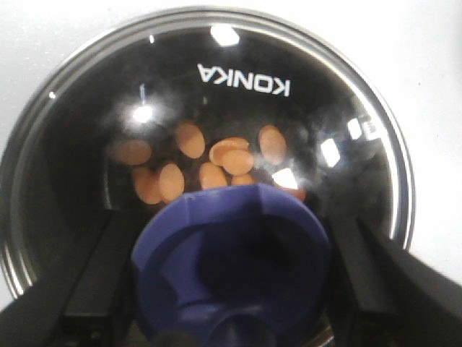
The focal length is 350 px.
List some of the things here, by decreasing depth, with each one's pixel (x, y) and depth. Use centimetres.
1. orange bean: [246, 178], 22.9 cm
2. orange bean: [211, 176], 22.7 cm
3. orange bean: [273, 147], 22.7 cm
4. orange bean: [145, 181], 22.6 cm
5. orange bean: [171, 179], 22.6 cm
6. orange bean: [235, 162], 22.5 cm
7. orange bean: [218, 150], 22.4 cm
8. orange bean: [190, 140], 22.1 cm
9. orange bean: [299, 193], 22.1 cm
10. orange bean: [129, 152], 22.0 cm

